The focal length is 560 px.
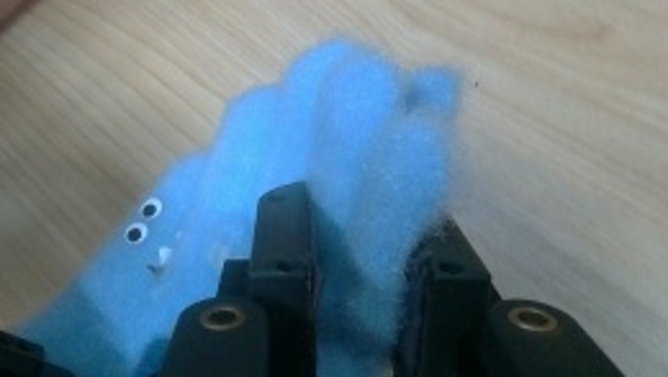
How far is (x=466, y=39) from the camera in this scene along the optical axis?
0.200 metres

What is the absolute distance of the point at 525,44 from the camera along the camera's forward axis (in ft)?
0.640

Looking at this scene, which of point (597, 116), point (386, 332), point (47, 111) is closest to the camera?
point (386, 332)

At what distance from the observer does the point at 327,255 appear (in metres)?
0.090

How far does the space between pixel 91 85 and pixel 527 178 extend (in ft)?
0.540

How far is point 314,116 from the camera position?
0.342 ft

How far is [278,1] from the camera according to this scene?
22.0cm

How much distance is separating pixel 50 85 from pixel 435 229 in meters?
0.191

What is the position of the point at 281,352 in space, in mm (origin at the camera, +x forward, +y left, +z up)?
(75, 7, -22)

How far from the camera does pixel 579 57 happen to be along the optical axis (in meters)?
0.190

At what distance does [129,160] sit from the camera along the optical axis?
198 millimetres

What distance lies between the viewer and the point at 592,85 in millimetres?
185

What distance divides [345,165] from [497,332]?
3.8 centimetres

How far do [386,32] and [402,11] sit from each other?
0.011 m

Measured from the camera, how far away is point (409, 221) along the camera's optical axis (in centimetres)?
8.8

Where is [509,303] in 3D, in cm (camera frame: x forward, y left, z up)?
(7.6, -2.3, -1.5)

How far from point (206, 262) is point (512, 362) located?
0.182ft

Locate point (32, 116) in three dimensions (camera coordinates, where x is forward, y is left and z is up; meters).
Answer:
(0.214, 0.120, 0.029)

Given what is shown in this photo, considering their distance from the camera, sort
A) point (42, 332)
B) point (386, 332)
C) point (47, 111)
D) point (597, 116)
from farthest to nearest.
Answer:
point (47, 111)
point (597, 116)
point (42, 332)
point (386, 332)

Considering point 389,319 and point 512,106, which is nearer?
point 389,319

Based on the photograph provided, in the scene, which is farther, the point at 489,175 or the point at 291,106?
the point at 489,175

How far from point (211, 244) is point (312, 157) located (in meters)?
0.024

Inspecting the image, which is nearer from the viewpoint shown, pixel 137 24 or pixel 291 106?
pixel 291 106
